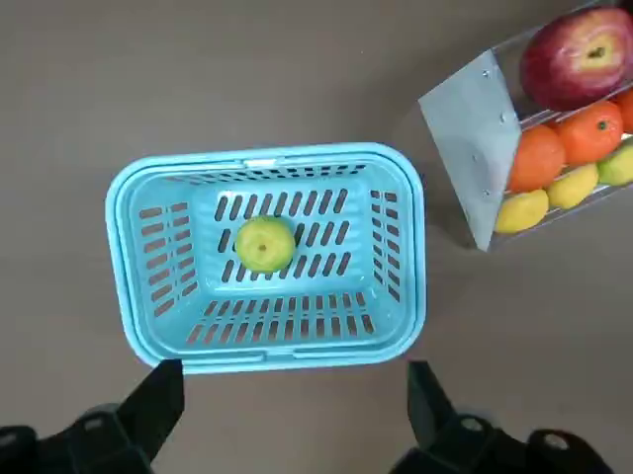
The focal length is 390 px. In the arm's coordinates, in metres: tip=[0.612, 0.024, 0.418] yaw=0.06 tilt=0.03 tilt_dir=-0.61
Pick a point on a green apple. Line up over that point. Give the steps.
Green apple: at (264, 242)
Spot straight below the gripper: (310, 235)
Offset right in the image ≈ -0.060 m
Offset up in the image ≈ 0.000 m
Image right, in the arm's axes = (cos(yaw), sin(yaw)) = (cos(0.06), sin(0.06)) = (0.998, 0.060)
Image up, in the arm's axes = (-sin(yaw), cos(yaw)) = (-0.060, 0.998)
Move = offset right * image right + offset up * image up = -0.060 * (0.998, 0.060) + 0.000 * (-0.060, 0.998) = (-0.060, -0.004) m
Target = tip + move = (0.612, 0.024) + (-0.060, -0.004) = (0.552, 0.020) m
Distance to move = sqrt((-0.060)^2 + (-0.004)^2) = 0.060 m
Lined up before moving (within 0.02 m)? 0.060 >= 0.02, so no
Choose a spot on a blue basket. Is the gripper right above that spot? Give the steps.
Blue basket: at (346, 305)
Spot straight below the gripper: (310, 235)
Offset right in the image ≈ 0.049 m
Offset up in the image ≈ -0.090 m
Image right, in the arm's axes = (cos(yaw), sin(yaw)) = (cos(0.06), sin(0.06)) = (0.998, 0.060)
Image up, in the arm's axes = (-sin(yaw), cos(yaw)) = (-0.060, 0.998)
Move = offset right * image right + offset up * image up = 0.049 * (0.998, 0.060) + (-0.090) * (-0.060, 0.998) = (0.054, -0.087) m
Target = tip + move = (0.612, 0.024) + (0.054, -0.087) = (0.666, -0.063) m
Distance to move = sqrt(0.054^2 + (-0.087)^2) = 0.102 m
Lined up (within 0.02 m)? 0.102 >= 0.02, so no
